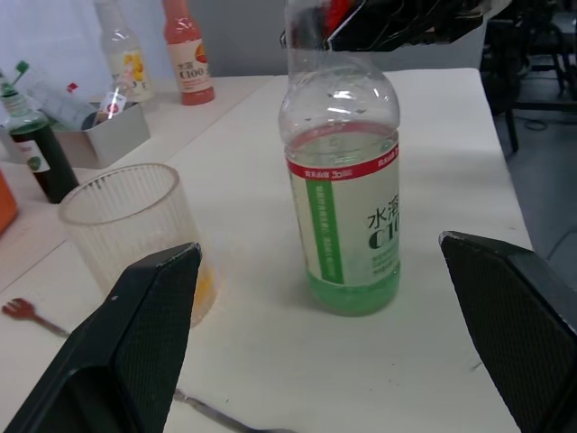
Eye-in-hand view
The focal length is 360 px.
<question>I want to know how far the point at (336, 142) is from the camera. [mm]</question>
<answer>172 millimeters from the camera.</answer>
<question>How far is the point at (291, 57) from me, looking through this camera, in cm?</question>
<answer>About 17.5 centimeters from the camera.</answer>
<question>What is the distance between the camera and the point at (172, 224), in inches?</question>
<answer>Roughly 7.9 inches from the viewpoint.</answer>
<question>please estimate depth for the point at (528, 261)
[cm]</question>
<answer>Around 7.2 centimeters.</answer>
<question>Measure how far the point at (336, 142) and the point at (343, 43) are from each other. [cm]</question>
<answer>The distance is about 4.4 centimeters.</answer>
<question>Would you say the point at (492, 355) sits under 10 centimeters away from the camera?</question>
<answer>yep</answer>
